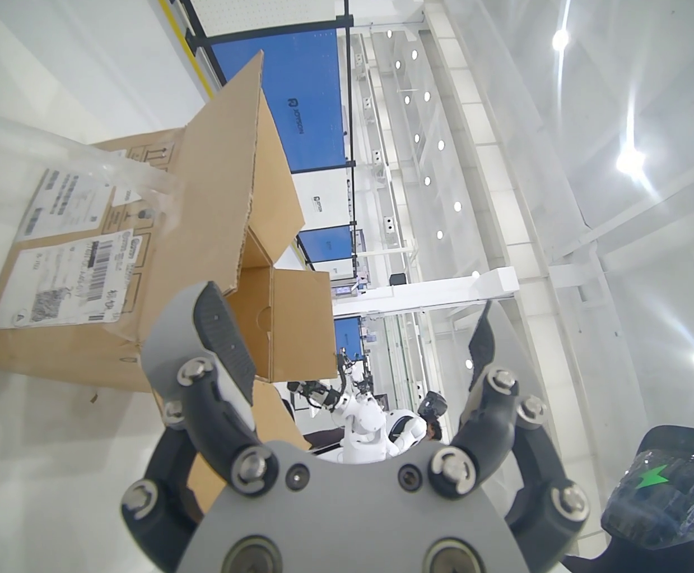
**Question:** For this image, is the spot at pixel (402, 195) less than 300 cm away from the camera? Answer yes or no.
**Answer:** no

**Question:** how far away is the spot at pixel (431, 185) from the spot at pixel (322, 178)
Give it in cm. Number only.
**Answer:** 417.3

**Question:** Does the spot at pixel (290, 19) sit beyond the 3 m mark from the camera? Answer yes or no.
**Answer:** no

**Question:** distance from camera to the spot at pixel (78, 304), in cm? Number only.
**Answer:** 20.9

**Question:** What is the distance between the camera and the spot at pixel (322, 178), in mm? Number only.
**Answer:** 3324

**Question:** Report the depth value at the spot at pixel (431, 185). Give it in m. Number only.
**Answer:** 6.548

